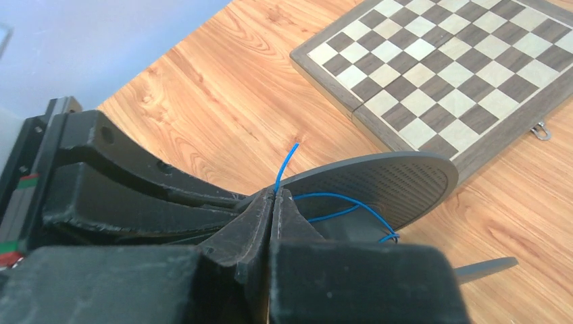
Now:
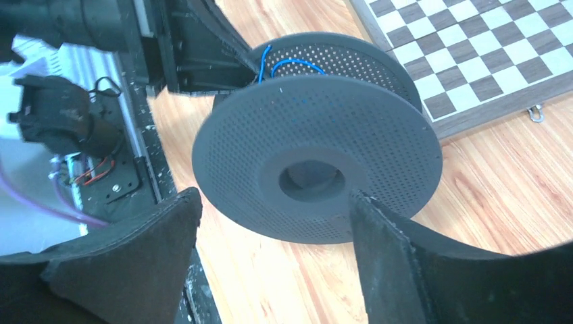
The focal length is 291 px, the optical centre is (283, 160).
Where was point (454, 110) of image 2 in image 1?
[455, 151]
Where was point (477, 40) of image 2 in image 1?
[446, 73]
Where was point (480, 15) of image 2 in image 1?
[438, 50]
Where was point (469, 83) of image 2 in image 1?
[458, 118]
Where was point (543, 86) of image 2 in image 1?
[536, 102]
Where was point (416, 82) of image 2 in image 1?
[402, 131]
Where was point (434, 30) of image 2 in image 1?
[399, 74]
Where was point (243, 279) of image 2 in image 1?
out of view
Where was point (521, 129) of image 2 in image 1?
[533, 151]
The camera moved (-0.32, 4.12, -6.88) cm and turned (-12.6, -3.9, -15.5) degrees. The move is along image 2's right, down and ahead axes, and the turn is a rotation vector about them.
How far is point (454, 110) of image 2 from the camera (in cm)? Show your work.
Same point in image 1: (455, 151)
Lens distortion: small
Corrected for the turn = (455, 151) rotated by (12.6, 3.9, 15.5) degrees = (490, 137)
Shift in x = 490 - 454 = 36 px
Pixels from centre = 490 - 283 = 207 px
Depth = (focal length · move right - pixels from centre · move ahead) / shift = (291 · (-0.32) - 207 · (-6.88)) / 36 = (-93.12 - (-1424.16)) / 36 = 1331.04 / 36 = 37.0 cm
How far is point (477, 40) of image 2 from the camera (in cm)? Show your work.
Same point in image 1: (446, 73)
Lens distortion: small
Corrected for the turn = (446, 73) rotated by (12.6, 3.9, 15.5) degrees = (517, 50)
Shift in x = 517 - 477 = 40 px
Pixels from centre = 517 - 283 = 234 px
Depth = (focal length · move right - pixels from centre · move ahead) / shift = (291 · (-0.32) - 234 · (-6.88)) / 40 = (-93.12 - (-1609.92)) / 40 = 1516.8 / 40 = 37.9 cm
